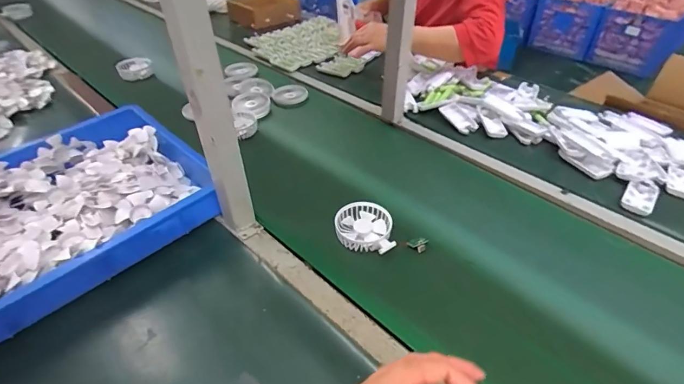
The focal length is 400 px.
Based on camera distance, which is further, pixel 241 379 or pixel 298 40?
pixel 298 40

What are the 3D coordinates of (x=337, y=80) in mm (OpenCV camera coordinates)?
(-13, -313, 1128)

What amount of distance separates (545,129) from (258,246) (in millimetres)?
639

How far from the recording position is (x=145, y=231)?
0.589 m

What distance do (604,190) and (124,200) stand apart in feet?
2.741

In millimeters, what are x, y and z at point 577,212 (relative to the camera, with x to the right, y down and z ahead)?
(405, 35, 684)

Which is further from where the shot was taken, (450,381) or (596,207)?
(596,207)

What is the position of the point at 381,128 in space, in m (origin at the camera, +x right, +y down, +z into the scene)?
(0.092, -0.148, 0.928)

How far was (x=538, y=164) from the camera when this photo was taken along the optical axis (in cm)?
79.7

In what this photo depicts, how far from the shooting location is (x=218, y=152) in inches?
25.59

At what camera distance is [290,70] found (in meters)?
1.132

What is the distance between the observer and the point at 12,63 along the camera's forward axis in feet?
4.148

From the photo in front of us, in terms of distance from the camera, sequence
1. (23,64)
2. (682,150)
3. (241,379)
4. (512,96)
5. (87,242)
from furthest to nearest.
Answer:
(23,64) → (512,96) → (682,150) → (87,242) → (241,379)

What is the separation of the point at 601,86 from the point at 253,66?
106.9 centimetres

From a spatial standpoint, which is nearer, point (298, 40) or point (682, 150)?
point (682, 150)

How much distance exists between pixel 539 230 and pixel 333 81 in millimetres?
689

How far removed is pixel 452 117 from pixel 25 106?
1072 millimetres

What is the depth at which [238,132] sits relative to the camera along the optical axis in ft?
2.866

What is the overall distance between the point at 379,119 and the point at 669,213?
0.580 metres

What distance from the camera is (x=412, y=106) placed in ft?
3.103

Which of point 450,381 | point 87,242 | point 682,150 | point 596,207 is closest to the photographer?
point 450,381

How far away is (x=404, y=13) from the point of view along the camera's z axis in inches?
30.13

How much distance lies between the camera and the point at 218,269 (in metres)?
0.600
